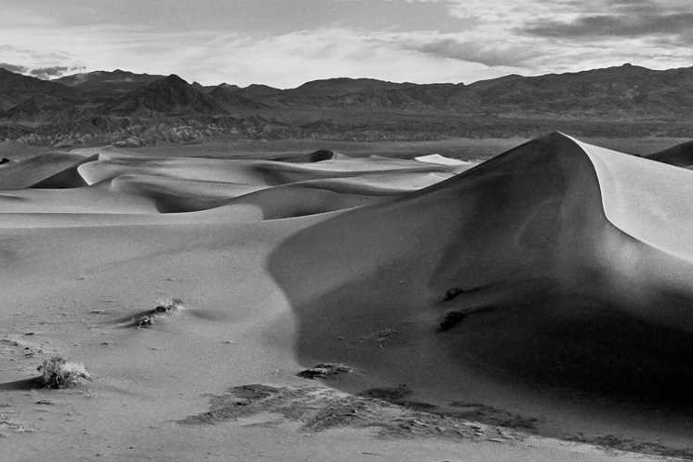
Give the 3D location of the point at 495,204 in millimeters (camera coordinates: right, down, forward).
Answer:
(3255, -585, 21272)

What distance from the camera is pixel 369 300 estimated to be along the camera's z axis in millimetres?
18615

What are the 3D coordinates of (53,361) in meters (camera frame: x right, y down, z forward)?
(-3.99, 1.79, 13.28)

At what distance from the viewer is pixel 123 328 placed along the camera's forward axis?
1682 cm

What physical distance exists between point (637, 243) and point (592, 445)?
237 inches

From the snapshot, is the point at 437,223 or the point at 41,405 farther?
the point at 437,223

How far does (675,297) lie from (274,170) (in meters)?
48.6

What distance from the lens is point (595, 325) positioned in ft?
48.2

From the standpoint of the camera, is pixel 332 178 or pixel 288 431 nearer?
pixel 288 431

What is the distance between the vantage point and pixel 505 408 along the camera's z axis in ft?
42.6

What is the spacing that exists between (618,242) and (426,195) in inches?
296

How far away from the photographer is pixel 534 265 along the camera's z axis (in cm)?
1746

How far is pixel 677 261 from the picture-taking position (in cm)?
1597

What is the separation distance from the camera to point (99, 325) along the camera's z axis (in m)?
17.1

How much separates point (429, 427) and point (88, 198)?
37.4 metres

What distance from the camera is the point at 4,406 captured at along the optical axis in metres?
12.2

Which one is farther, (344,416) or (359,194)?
(359,194)

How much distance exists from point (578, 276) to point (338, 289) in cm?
528

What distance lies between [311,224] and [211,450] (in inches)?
548

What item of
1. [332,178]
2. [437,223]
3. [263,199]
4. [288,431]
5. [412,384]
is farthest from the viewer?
[332,178]

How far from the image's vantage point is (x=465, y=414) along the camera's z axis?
497 inches

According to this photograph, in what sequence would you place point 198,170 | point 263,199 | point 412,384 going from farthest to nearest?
point 198,170 → point 263,199 → point 412,384

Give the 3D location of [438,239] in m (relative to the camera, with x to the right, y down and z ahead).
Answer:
(1.97, 0.18, 20.93)
